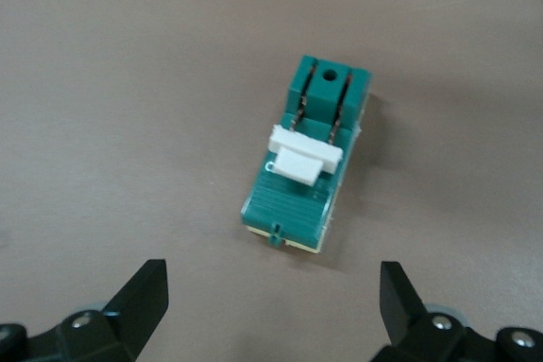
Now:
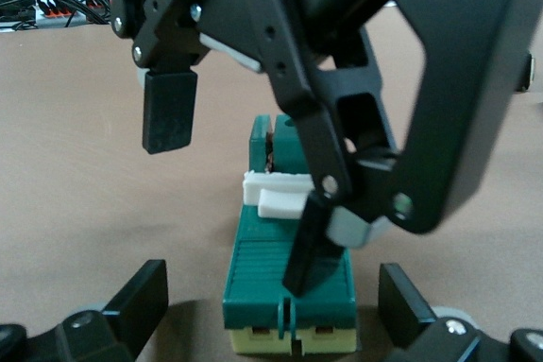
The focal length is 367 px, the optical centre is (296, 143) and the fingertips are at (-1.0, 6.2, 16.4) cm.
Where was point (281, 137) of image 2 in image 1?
[315, 95]
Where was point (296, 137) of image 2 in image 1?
[328, 97]
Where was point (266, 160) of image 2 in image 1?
[299, 107]
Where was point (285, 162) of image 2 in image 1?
[316, 110]
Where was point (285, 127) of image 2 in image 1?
[323, 81]
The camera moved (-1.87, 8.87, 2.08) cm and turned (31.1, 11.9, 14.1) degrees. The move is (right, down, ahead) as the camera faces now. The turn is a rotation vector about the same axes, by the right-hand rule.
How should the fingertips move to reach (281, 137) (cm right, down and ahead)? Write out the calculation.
Same point in image 1: (315, 95)
Lens distortion: small
With the camera's turn undone = (315, 95) rotated by (-31.1, -11.9, -14.1) degrees = (249, 310)
Shift in y = 310 - 137 = 173 px
Pixels from centre = 310 - 143 = 167 px
Depth = (focal length * move down - pixels from centre * move ahead) / shift = (367 * 8.87 - 167 * 2.08) / 173 = (3255.29 - 347.36) / 173 = 2907.93 / 173 = 16.8 cm
Right of the camera = (x - centre x) * depth / focal length = (281 - 296) * 16.8 / 367 = -0.7 cm
Down from the camera = (y - centre y) * depth / focal length = (137 - 143) * 16.8 / 367 = -0.3 cm
From the fingertips = (right, down, depth) - fingertips = (-0.7, -0.3, 16.8) - (-1.0, 6.2, 16.4) = (0.3, -6.5, 0.4) cm
If I closed now, would that point be between the fingertips? no
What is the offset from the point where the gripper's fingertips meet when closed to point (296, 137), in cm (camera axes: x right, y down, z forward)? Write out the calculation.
Same point in image 1: (328, 97)
Lens distortion: small
With the camera's turn undone = (328, 97) rotated by (-31.1, -11.9, -14.1) degrees = (263, 308)
Shift in y = 308 - 137 = 171 px
Pixels from centre = 308 - 143 = 165 px
Depth = (focal length * move down - pixels from centre * move ahead) / shift = (367 * 8.87 - 165 * 2.08) / 171 = (3255.29 - 343.2) / 171 = 2912.09 / 171 = 17.0 cm
Right of the camera = (x - centre x) * depth / focal length = (296 - 296) * 17.0 / 367 = 0.0 cm
Down from the camera = (y - centre y) * depth / focal length = (137 - 143) * 17.0 / 367 = -0.3 cm
From the fingertips = (right, down, depth) - fingertips = (0.0, -0.3, 17.0) - (-1.0, 6.2, 16.4) = (1.0, -6.5, 0.6) cm
If I closed now, would that point be between the fingertips? no
